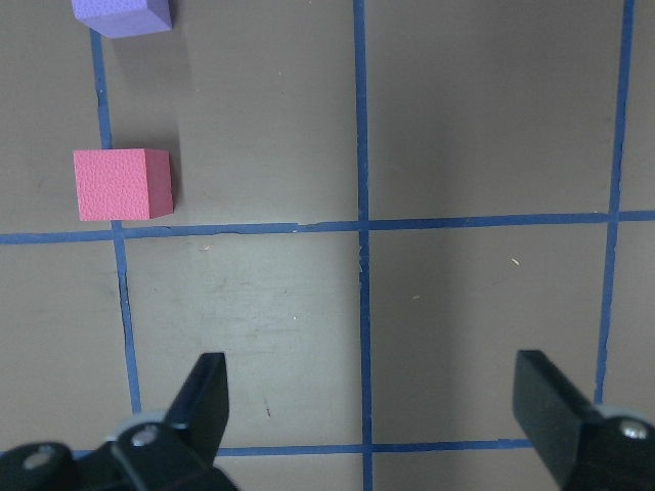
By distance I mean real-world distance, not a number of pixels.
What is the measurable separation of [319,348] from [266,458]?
0.14 m

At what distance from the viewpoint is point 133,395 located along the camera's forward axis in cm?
49.7

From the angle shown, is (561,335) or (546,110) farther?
(561,335)

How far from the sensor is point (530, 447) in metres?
0.51

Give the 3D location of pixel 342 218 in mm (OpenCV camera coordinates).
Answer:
(6, -25, 463)

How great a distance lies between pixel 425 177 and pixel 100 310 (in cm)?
34.8

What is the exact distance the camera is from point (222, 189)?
458mm

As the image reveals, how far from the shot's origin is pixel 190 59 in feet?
1.43

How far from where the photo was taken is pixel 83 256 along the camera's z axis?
471mm

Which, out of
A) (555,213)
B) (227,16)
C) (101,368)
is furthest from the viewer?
(101,368)

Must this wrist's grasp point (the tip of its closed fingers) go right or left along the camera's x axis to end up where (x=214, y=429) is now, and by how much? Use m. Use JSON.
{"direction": "left", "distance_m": 0.044}

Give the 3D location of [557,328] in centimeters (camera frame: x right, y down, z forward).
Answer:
(22.3, 8.6, 48.2)

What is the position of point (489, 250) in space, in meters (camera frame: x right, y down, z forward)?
(0.150, 0.006, 0.468)

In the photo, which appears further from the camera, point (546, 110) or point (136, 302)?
point (136, 302)

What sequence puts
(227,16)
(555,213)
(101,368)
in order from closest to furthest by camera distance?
(227,16) → (555,213) → (101,368)

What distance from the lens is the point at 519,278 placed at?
0.47 meters

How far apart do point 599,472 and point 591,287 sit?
17.45 inches

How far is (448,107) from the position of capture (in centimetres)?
44.3

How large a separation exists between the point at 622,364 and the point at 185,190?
472 millimetres

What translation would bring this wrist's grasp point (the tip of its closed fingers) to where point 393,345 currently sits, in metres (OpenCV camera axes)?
(0.047, 0.064, 0.327)

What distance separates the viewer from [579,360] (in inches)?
19.22

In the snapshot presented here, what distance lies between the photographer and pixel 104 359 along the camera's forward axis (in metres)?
0.49

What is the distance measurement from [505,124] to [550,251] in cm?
13.1

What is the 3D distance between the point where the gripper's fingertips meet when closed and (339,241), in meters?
0.31

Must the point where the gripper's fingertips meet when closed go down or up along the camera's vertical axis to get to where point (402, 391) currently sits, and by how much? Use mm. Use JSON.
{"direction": "down", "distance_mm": 114}

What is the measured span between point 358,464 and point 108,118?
0.43 m

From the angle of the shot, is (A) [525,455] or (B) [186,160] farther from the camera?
(A) [525,455]
